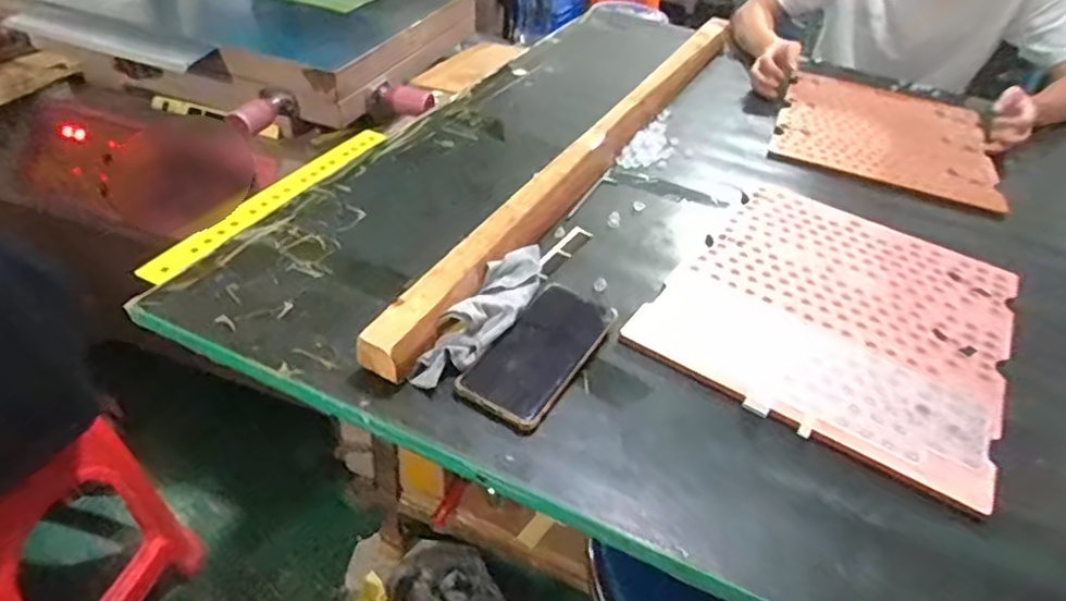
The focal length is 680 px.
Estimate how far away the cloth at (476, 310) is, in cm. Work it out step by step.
Opposite edges: (539, 246), (417, 387)
Actual size across the view ≈ 17.1 cm
Size in the image = √((539 - 417)² + (387 - 246)²) = 186 px
Depth = focal length · actual size / size in the image = 680 · 17.1 / 186 = 62.5 cm
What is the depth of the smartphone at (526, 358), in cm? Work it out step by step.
Opposite edges: (580, 296), (489, 414)
Actual size across the view ≈ 13.2 cm
Size in the image = √((580 - 489)² + (414 - 296)²) = 149 px
Depth = focal length · actual size / size in the image = 680 · 13.2 / 149 = 60.2 cm
